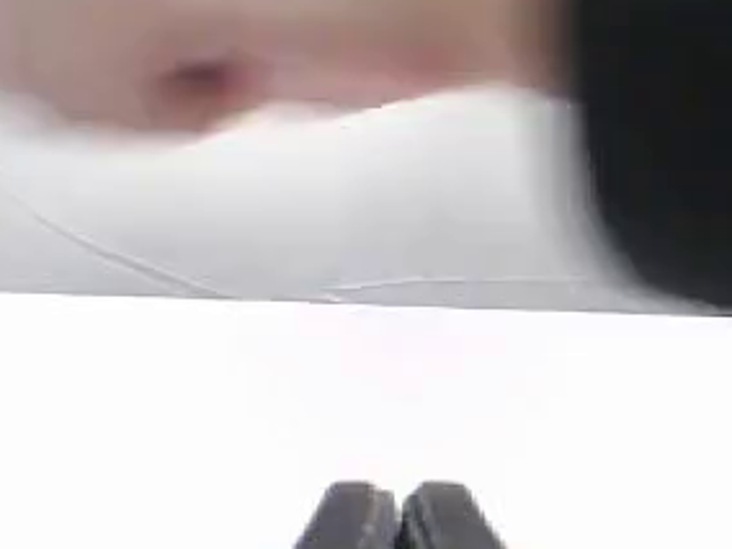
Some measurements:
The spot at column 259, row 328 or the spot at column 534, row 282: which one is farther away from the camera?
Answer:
spot at column 534, row 282
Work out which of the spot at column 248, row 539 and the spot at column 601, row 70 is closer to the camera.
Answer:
spot at column 601, row 70
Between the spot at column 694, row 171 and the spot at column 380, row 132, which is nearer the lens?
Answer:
spot at column 694, row 171
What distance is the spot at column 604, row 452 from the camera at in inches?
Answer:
22.8
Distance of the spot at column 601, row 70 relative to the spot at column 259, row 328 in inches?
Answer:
18.9
